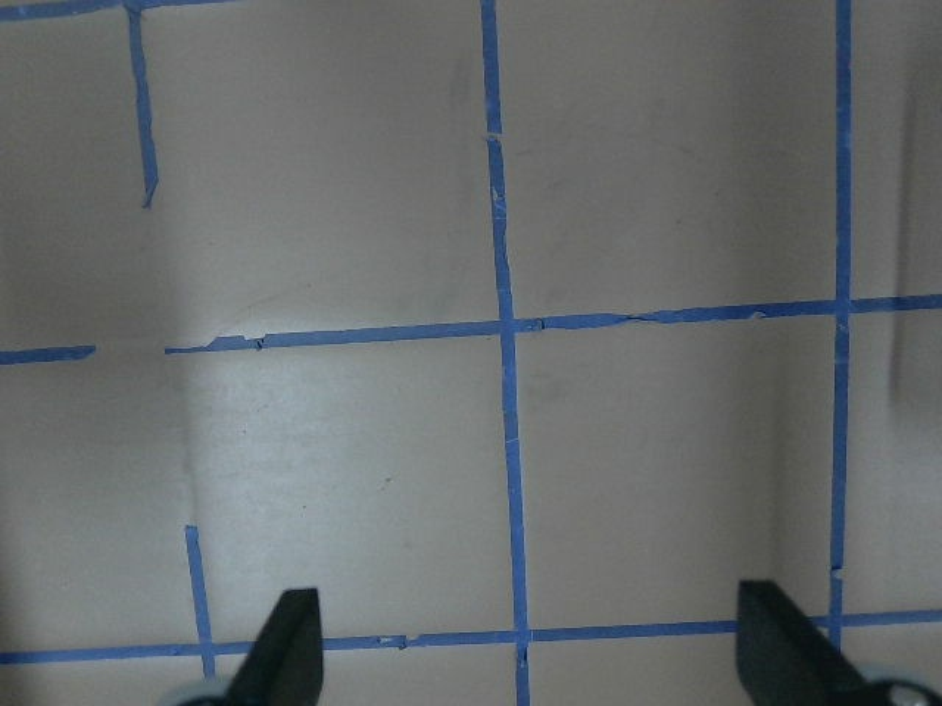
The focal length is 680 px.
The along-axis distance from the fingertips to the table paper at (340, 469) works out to 34.4 cm.
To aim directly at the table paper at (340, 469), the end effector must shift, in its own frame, down.
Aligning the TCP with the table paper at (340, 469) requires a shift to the left.
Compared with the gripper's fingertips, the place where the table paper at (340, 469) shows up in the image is higher.
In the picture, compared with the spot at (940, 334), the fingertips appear lower.
